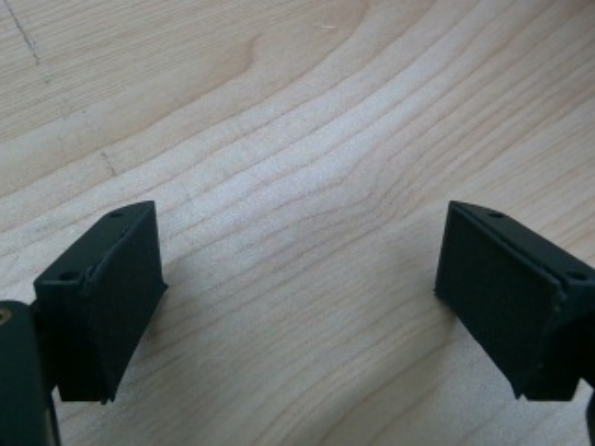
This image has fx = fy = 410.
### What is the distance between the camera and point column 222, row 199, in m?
0.118

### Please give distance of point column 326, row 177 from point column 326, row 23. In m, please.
0.069

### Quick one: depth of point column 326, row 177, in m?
0.124

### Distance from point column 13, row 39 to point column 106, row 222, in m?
0.112

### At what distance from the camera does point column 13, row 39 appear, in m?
0.141

